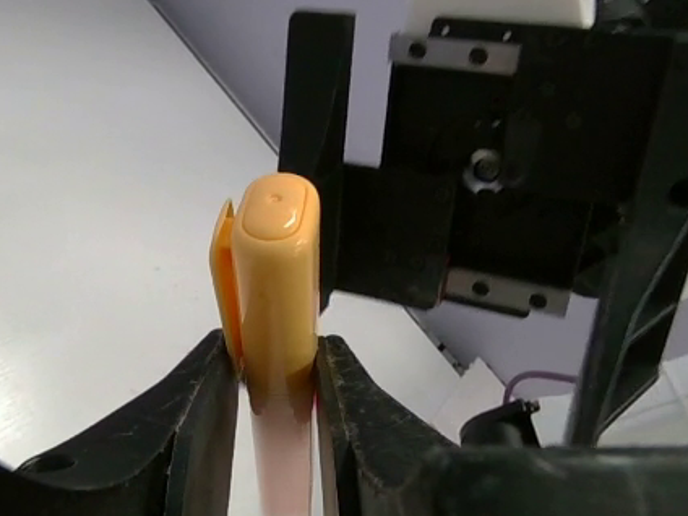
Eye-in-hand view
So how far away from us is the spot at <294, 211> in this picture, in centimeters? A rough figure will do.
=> Roughly 11 centimeters.
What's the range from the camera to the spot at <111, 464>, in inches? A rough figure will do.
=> Around 3 inches.
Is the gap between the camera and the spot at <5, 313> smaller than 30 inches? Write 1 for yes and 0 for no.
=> 1
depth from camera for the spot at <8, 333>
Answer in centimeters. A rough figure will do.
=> I'd say 42 centimeters.
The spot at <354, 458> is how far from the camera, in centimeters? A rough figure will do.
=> Looks like 8 centimeters.
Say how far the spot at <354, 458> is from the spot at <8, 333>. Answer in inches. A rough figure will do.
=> 16 inches
